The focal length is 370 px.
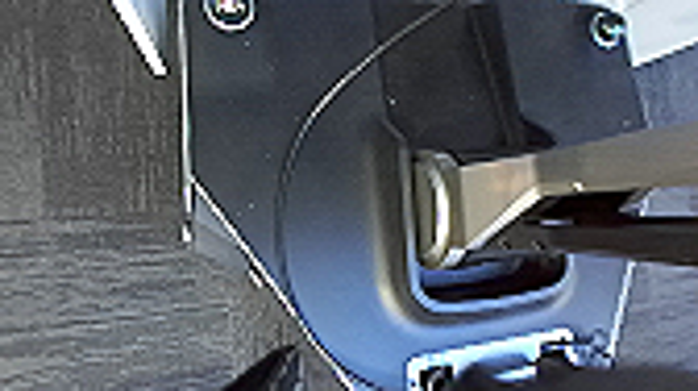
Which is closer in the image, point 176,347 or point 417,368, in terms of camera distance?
point 417,368

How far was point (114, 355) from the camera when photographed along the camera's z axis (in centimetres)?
61.4

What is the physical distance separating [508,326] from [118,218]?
631mm

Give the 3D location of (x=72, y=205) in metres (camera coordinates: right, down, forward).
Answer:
(-0.460, 0.000, 0.628)

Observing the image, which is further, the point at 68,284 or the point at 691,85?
the point at 691,85

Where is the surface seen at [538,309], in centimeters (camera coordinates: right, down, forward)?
(23.3, 12.5, 44.7)

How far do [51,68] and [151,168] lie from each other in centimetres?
24.0

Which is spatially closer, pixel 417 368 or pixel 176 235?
pixel 417 368

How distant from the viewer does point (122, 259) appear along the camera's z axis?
0.636 m

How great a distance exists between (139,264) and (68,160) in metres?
0.215

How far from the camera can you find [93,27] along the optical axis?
0.671 m

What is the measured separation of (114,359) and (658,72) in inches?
55.38

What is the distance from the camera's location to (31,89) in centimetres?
63.5

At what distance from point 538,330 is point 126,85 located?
763mm

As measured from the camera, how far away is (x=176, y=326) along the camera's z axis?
64.3cm

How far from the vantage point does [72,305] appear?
0.609 meters

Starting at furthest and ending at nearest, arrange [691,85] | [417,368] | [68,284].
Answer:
[691,85], [68,284], [417,368]

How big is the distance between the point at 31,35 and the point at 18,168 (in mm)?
236

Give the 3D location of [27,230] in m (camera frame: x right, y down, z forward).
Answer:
(-0.518, 0.041, 0.605)

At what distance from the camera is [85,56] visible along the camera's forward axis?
66.3 cm

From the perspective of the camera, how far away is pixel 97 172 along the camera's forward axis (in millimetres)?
645

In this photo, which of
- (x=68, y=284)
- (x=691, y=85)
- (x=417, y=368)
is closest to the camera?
(x=417, y=368)

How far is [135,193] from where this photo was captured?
0.655 metres
